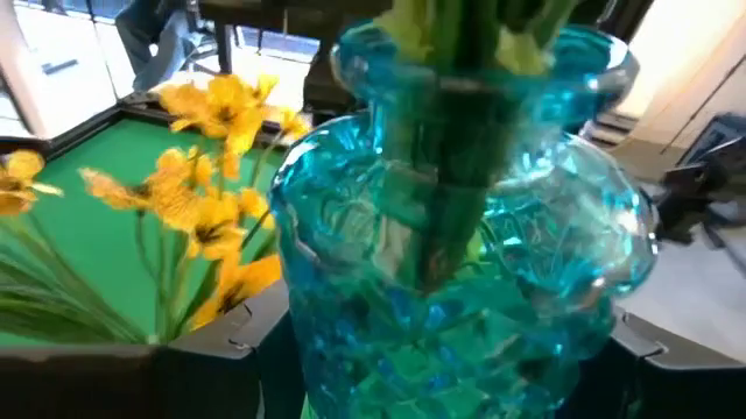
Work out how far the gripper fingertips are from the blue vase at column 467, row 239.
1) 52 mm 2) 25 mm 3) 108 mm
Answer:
1) 52 mm
